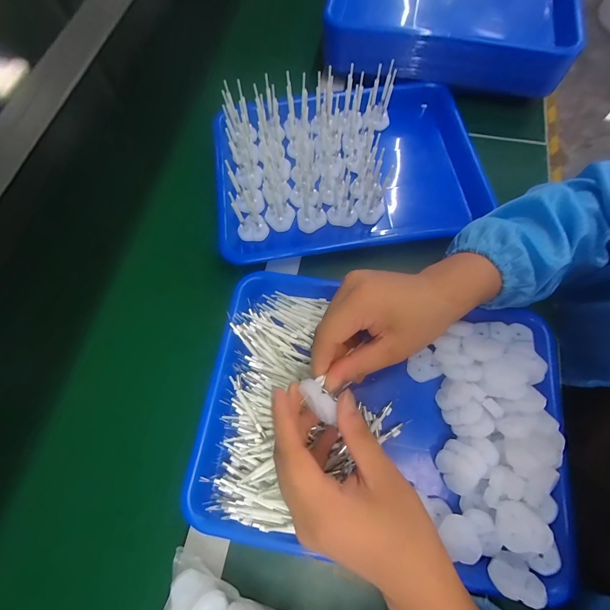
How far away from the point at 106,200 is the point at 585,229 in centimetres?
85.6

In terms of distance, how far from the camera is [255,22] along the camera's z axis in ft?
3.989

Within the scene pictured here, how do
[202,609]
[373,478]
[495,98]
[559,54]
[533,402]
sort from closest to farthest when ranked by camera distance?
[373,478] < [202,609] < [533,402] < [559,54] < [495,98]

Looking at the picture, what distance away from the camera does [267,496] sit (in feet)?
0.850

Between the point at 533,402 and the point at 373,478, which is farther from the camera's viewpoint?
the point at 533,402

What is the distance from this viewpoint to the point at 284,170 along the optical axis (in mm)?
401

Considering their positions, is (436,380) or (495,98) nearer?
(436,380)

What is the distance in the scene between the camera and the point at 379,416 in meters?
0.295

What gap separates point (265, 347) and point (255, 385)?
3.9cm

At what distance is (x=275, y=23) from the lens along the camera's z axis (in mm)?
1211

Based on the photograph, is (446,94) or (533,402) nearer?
(533,402)

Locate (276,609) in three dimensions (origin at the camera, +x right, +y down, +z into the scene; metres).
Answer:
(-0.024, 0.257, 0.251)

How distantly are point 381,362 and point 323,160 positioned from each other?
28.6 cm

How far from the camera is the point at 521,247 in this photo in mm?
254

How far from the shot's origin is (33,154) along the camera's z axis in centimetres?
61.6

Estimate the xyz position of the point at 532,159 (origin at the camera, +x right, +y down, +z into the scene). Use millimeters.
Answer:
(326, -208, 425)

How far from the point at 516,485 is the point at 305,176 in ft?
1.262

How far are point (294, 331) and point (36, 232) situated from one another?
0.708m

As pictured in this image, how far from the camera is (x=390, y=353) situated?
231mm

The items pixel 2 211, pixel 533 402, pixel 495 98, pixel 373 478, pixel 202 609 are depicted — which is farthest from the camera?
pixel 2 211

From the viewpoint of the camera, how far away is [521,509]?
245 millimetres

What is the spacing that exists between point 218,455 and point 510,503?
25.7 centimetres

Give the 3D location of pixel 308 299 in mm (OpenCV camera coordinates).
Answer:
(4, -6, 338)
